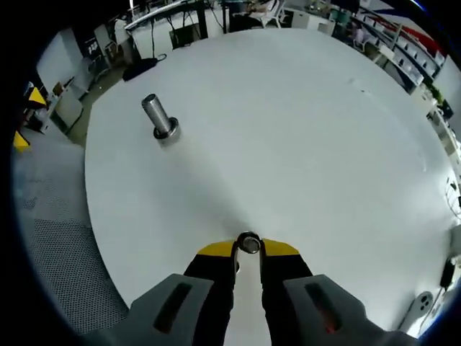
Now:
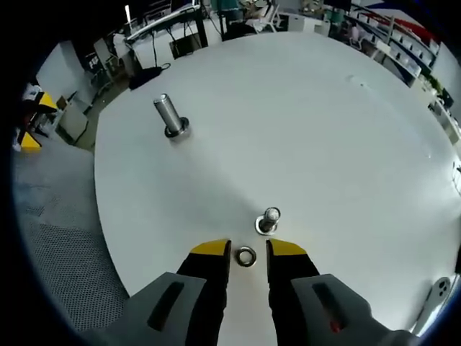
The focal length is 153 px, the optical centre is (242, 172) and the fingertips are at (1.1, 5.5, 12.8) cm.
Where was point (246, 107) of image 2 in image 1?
[240, 108]
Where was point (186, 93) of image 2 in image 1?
[179, 89]
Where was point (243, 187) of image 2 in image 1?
[232, 192]
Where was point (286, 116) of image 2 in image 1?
[282, 120]
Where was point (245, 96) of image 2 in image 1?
[240, 96]
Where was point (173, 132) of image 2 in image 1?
[162, 133]
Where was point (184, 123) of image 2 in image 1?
[173, 124]
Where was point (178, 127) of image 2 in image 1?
[168, 129]
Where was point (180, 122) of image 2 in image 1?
[169, 123]
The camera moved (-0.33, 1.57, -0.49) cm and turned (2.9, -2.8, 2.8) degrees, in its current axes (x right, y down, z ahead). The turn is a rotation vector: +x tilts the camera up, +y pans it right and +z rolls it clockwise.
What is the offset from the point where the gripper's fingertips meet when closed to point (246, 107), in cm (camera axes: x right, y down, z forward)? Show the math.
Match in image 1: (240, 108)
Lens distortion: small
Without the rotation = (240, 108) rotated by (-2.9, 2.8, -2.8) degrees = (245, 117)
Parallax in y = 117 - 107 = 10 px
Pixels from centre = 117 - 172 = -55 px
Depth = (focal length * move down - pixels from centre * move ahead) / parallax = (153 * 1.57 - (-55) * (-0.49)) / 10 = (240.21 - 26.95) / 10 = 213.26 / 10 = 21.3 cm
Right of the camera ≈ 0.6 cm
Down from the camera ≈ -9.7 cm
From the fingertips = (right, down, depth) - fingertips = (0.6, -9.7, 21.3) - (1.1, 5.5, 12.8) = (-0.5, -15.2, 8.5) cm
Between the fingers? no
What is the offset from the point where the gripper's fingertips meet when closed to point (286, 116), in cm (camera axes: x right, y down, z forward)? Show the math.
Match in image 1: (282, 120)
Lens distortion: too large to triangulate
Estimated depth ≈ 19.3 cm
Right of the camera ≈ 6.0 cm
Down from the camera ≈ -7.7 cm
From the fingertips = (right, down, depth) - fingertips = (6.0, -7.7, 19.3) - (1.1, 5.5, 12.8) = (4.9, -13.2, 6.5) cm
Between the fingers? no
